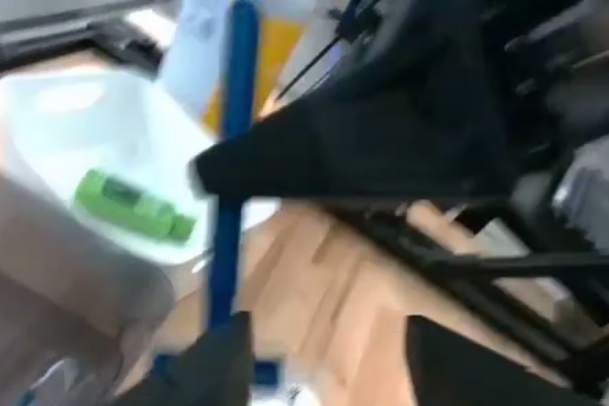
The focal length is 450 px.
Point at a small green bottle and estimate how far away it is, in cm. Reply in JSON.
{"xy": [111, 200], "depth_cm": 36.1}
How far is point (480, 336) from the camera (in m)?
0.536
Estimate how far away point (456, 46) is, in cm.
10.8
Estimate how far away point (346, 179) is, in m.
0.120
